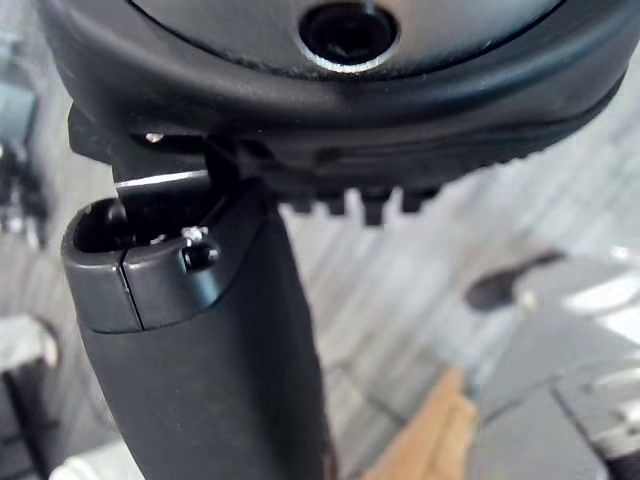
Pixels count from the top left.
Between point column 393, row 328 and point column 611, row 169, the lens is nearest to point column 611, row 169.
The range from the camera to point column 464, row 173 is 8 centimetres.
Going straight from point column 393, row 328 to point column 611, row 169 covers 51 centimetres.
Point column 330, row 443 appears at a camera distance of 10 centimetres.
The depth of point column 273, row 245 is 7 centimetres.
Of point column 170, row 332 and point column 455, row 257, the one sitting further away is point column 455, row 257.
